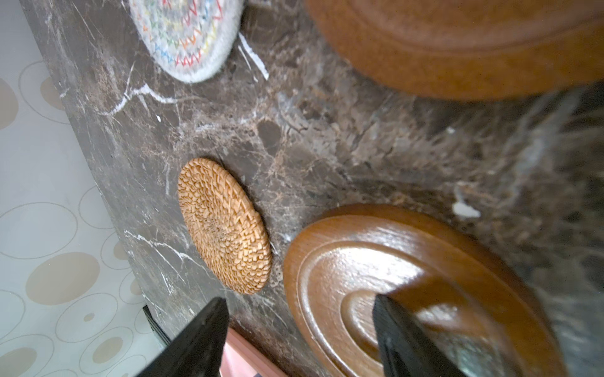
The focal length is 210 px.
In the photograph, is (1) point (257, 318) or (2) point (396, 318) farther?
(1) point (257, 318)

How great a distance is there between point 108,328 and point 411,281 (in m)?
0.758

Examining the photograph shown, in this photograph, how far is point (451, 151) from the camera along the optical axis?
66 millimetres

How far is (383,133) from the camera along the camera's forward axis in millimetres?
76

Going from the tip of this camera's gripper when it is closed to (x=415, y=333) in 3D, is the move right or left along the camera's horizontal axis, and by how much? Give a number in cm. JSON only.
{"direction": "right", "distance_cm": 3.8}

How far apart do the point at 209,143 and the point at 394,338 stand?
0.458ft

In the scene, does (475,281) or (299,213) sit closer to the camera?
(475,281)

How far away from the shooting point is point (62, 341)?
0.464 m

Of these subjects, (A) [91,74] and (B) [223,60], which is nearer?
(B) [223,60]

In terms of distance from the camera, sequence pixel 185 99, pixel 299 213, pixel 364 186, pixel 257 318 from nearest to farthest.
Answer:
pixel 364 186 → pixel 299 213 → pixel 185 99 → pixel 257 318

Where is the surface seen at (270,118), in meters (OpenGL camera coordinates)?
(-0.015, 0.032, -0.104)

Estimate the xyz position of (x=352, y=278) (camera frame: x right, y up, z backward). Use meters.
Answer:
(0.021, -0.036, -0.090)

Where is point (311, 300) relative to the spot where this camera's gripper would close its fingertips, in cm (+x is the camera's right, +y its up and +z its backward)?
(0.6, -0.5, -1.6)

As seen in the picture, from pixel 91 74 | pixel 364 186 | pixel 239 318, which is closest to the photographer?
pixel 364 186

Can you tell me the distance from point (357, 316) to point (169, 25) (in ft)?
0.560

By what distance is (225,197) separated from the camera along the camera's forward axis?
14.0 centimetres

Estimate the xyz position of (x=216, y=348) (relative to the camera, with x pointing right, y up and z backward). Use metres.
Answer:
(-0.034, -0.059, -0.083)

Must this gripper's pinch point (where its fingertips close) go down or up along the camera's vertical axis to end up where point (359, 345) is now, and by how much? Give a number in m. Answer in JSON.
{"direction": "down", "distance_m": 0.021}

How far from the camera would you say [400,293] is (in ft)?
0.258

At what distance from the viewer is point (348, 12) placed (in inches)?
2.41

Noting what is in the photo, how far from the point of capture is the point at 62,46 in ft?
0.844

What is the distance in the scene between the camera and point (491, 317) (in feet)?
0.205

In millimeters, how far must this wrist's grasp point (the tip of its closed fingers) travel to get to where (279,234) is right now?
44

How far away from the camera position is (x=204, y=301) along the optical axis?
0.836 feet

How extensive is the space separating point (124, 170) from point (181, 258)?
0.132 m

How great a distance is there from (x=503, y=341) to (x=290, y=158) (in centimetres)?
9.6

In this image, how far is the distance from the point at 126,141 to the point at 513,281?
1.041ft
